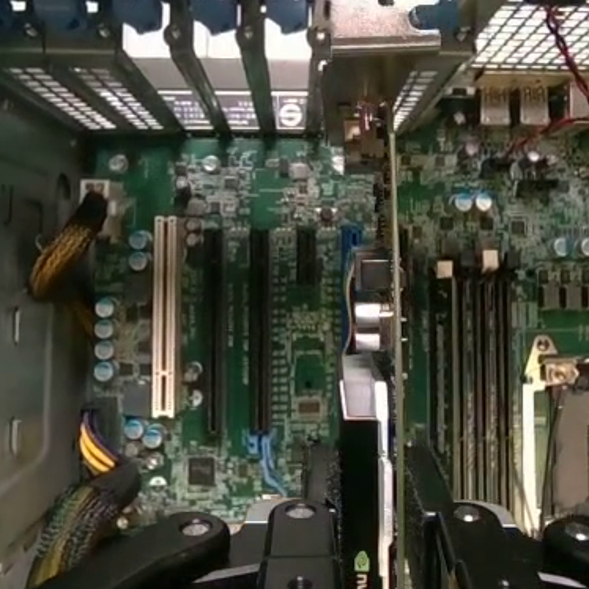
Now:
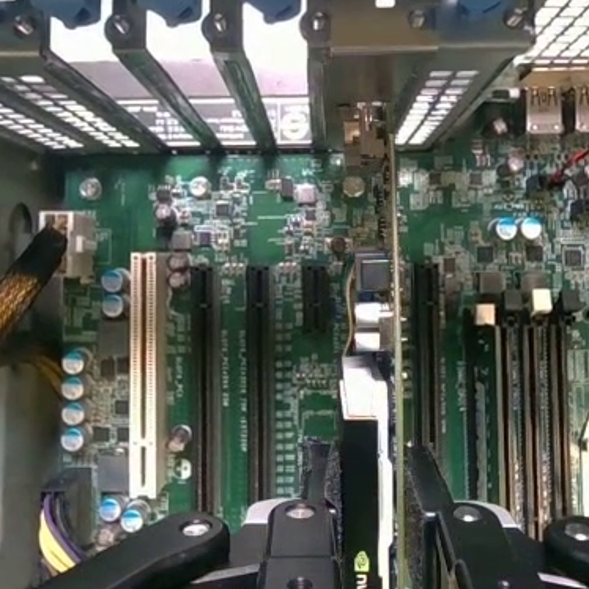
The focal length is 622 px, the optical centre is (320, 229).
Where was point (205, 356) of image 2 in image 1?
[214, 304]
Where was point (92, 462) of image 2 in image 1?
[118, 392]
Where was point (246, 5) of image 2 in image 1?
[267, 20]
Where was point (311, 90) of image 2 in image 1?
[310, 87]
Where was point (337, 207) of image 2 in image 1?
[325, 182]
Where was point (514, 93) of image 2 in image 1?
[470, 91]
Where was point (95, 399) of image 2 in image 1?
[121, 339]
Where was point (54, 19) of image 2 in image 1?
[126, 26]
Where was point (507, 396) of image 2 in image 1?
[462, 338]
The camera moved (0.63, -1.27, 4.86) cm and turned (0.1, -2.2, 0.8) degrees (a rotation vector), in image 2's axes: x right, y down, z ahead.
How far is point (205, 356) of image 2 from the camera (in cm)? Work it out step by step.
Match in image 1: (214, 304)
Lens distortion: small
With the camera's turn undone = (214, 304) rotated by (-0.1, 2.2, -0.8) degrees = (239, 306)
Disparity in y = 306 − 356 = -50 px
Pixels from centre = 306 − 229 = 77 px
Depth = (focal length × move down − pixels from centre × move ahead) / disparity = (622 × (-1.27) − 77 × 4.86) / (-50) = (-789.94 − 374.22) / (-50) = -1164.16 / (-50) = 23.3 cm
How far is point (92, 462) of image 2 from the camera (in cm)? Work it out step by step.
Match in image 1: (118, 392)
Lens distortion: small
With the camera's turn undone = (118, 392) rotated by (-0.1, 2.2, -0.8) degrees = (146, 394)
Disparity in y = 394 − 462 = -68 px
Pixels from centre = 394 − 229 = 165 px
Depth = (focal length × move down − pixels from centre × move ahead) / disparity = (622 × (-1.27) − 165 × 4.86) / (-68) = (-789.94 − 801.9) / (-68) = -1591.84 / (-68) = 23.4 cm
